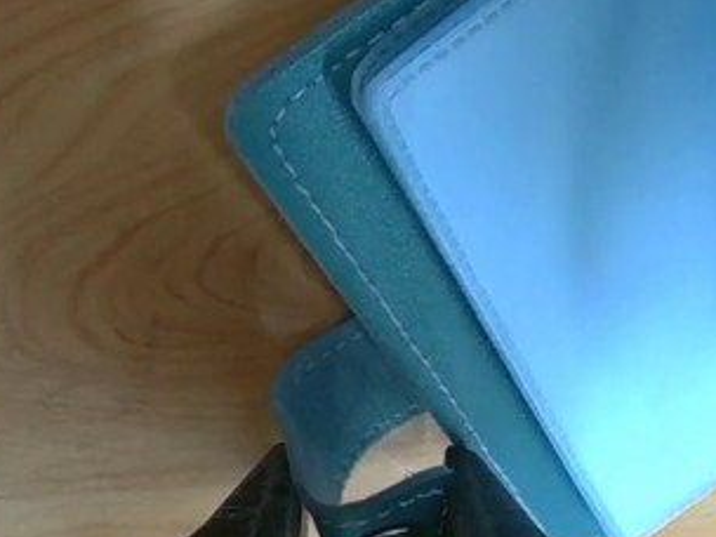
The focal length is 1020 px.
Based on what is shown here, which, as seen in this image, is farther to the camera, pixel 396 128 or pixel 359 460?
pixel 359 460

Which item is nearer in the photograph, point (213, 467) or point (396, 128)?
point (396, 128)

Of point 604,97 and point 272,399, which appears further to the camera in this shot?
point 272,399

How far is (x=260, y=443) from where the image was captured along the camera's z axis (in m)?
0.147

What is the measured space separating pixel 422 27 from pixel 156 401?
63 millimetres

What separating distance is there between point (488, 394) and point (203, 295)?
39mm

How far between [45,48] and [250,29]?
22 millimetres

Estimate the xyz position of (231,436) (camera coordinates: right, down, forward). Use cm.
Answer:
(-1.8, 2.4, 14.5)

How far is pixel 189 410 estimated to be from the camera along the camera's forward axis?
14.1cm

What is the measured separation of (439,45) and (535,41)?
0.43 inches

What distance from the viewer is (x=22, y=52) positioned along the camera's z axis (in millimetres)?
110

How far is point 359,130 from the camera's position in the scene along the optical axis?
11.2cm

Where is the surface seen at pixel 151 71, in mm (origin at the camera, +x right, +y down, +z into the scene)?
(-23, -22, 115)

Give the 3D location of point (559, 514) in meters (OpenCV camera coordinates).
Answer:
(0.030, 0.037, 0.150)

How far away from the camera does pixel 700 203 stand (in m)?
0.126

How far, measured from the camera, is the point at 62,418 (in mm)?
136

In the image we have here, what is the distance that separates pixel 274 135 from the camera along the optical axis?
0.114 m

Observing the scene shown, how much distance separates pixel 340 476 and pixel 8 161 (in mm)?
55

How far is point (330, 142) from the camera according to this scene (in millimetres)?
113

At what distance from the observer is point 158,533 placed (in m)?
0.151

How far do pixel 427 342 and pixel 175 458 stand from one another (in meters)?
0.042
